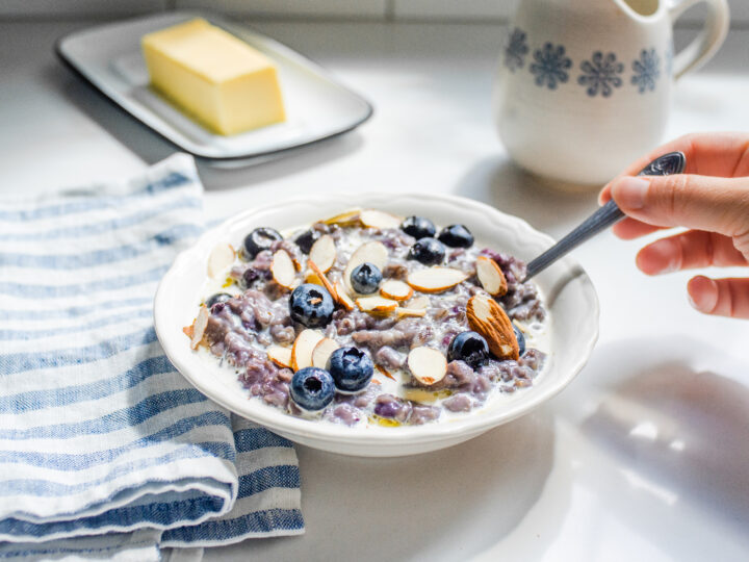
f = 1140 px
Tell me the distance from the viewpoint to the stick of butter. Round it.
22 inches
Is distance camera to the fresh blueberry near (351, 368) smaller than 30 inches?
yes
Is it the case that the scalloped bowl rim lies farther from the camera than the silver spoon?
no
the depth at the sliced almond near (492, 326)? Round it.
15 inches
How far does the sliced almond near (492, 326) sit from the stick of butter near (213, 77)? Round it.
9 inches
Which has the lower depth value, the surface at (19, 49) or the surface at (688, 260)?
the surface at (688, 260)
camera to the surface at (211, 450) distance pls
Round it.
14 inches
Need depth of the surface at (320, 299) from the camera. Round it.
16 inches
